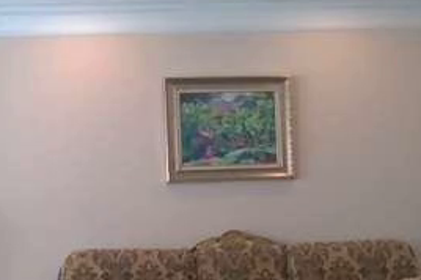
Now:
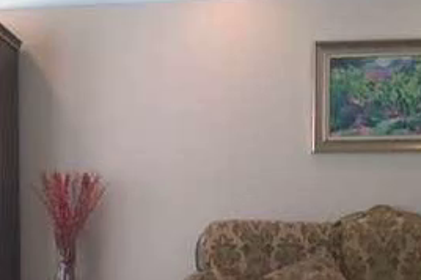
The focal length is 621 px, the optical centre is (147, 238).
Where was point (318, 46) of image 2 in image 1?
[168, 82]
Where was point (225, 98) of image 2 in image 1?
[82, 131]
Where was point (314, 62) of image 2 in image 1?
[165, 97]
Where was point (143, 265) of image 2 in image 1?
out of view
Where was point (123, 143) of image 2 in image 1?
out of view
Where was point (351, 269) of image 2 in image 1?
out of view
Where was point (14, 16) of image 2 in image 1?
out of view
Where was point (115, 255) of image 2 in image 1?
out of view
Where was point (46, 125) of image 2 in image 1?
out of view
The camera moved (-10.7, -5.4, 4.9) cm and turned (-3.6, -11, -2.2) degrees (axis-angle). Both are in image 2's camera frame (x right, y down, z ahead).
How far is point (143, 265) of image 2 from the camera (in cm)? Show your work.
In image 1: out of view, so can't triangulate
Depth ≈ 374.4 cm
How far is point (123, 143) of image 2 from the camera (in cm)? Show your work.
In image 1: out of view, so can't triangulate
Depth ≈ 375.1 cm
